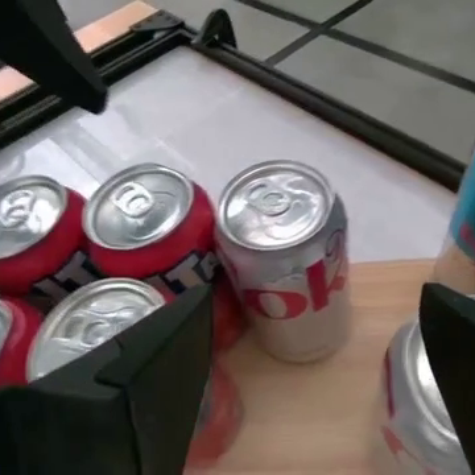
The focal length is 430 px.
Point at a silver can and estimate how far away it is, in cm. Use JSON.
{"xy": [284, 269], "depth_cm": 18.9}
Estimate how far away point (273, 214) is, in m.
0.20
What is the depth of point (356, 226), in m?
0.39
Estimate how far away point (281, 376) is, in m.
0.27
